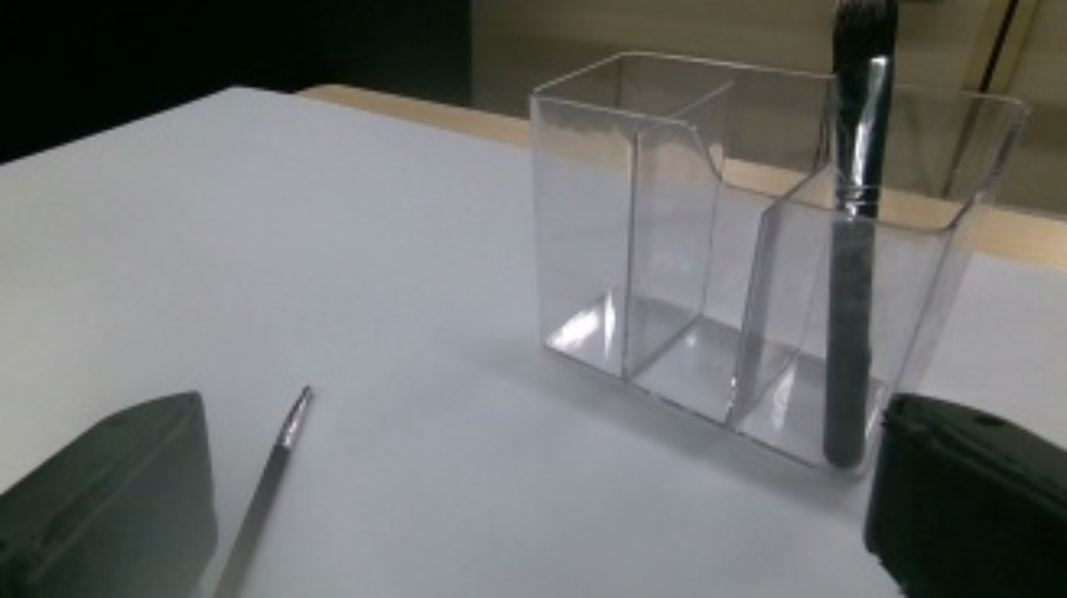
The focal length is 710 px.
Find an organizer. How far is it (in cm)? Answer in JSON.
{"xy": [688, 219], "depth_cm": 20.6}
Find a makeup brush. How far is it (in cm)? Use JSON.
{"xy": [853, 144], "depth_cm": 20.4}
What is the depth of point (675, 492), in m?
0.219
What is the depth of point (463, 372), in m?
0.276
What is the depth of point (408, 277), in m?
0.339
